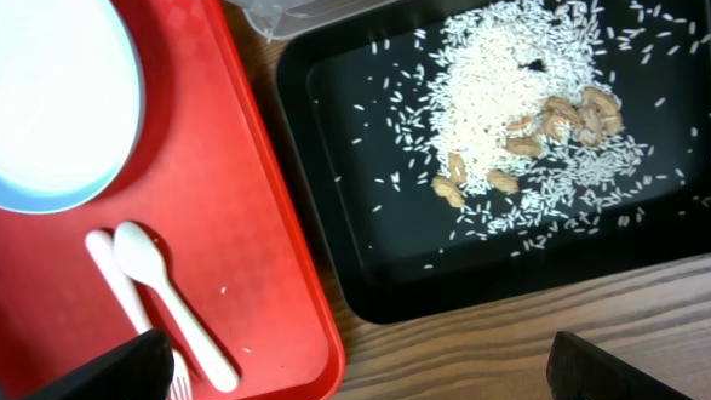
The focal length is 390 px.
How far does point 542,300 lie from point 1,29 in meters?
0.424

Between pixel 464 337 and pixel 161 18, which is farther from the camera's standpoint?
pixel 464 337

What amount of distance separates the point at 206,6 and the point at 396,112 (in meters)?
0.142

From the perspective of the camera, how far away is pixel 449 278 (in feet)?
0.924

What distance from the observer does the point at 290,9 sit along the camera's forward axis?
0.831 ft

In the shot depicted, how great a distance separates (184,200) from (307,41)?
0.485 ft

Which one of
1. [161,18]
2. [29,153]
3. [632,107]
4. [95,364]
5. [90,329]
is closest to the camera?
[95,364]

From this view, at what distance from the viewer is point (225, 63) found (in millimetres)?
266

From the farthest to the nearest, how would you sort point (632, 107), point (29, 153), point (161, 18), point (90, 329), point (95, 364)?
point (90, 329) → point (29, 153) → point (161, 18) → point (632, 107) → point (95, 364)

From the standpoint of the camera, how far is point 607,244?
0.264 metres

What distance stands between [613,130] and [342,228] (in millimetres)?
187

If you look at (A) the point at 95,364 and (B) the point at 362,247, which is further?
(B) the point at 362,247

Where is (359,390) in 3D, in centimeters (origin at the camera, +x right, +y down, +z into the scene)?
(0.3, 15.4, 31.5)

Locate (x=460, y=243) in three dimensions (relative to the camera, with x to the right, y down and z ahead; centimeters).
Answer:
(7.5, 3.0, 27.7)

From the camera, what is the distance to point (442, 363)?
0.990 feet

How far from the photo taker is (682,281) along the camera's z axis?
10.60 inches

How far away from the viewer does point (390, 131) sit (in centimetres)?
26.5

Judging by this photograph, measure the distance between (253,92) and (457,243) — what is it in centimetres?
17.6

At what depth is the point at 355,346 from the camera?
0.306 metres

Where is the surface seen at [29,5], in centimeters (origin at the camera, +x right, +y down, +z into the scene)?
(-21.9, -13.1, 26.6)

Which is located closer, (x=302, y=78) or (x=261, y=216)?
(x=302, y=78)

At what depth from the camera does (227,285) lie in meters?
0.304

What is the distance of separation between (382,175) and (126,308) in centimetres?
23.0
